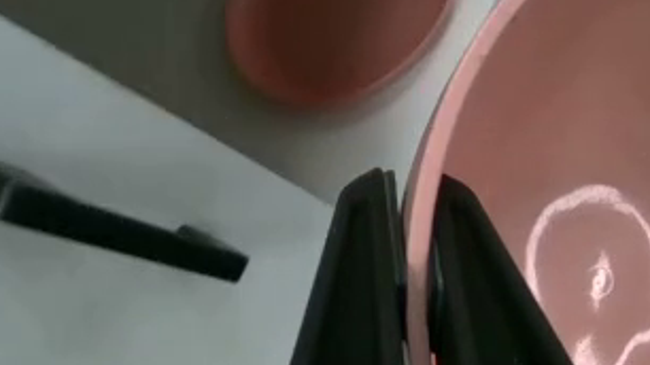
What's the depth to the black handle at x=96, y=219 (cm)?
19.9 centimeters
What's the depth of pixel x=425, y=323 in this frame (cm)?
9.7 centimeters
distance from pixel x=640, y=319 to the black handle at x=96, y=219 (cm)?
14.6 centimeters
